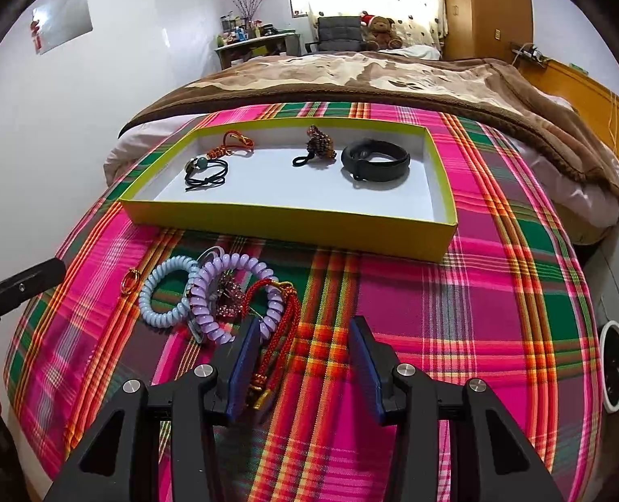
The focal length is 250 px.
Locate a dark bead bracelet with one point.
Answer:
[320,145]

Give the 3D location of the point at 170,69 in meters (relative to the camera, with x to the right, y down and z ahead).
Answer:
(-1.040, -1.403, 1.295)

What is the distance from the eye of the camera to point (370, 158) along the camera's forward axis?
0.750 feet

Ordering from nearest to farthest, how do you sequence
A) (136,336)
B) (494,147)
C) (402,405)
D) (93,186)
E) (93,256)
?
1. (402,405)
2. (136,336)
3. (93,256)
4. (494,147)
5. (93,186)

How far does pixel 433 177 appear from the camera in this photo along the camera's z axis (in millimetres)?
182

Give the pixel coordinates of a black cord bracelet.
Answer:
[207,173]

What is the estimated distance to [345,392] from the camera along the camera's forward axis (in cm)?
10.4

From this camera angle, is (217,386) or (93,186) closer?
(217,386)

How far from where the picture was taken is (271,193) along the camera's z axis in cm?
20.6

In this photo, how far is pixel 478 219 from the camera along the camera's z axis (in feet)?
0.547

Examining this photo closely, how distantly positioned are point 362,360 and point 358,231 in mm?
77

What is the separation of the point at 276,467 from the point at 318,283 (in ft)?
0.343

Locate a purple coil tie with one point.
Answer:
(235,296)

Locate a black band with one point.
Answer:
(375,159)

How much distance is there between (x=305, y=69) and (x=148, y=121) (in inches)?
25.68

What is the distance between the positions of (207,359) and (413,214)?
0.556 ft

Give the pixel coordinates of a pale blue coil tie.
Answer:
(164, 296)

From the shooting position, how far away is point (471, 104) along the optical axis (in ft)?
1.248

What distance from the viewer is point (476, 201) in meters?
0.180

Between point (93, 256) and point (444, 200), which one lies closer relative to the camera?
point (444, 200)

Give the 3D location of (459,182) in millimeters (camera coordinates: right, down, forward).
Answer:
(143, -66, 200)

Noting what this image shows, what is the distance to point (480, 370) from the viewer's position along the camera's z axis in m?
0.099

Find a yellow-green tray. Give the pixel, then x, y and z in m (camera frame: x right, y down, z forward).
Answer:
(288, 224), at (-0.013, -0.017, 0.152)
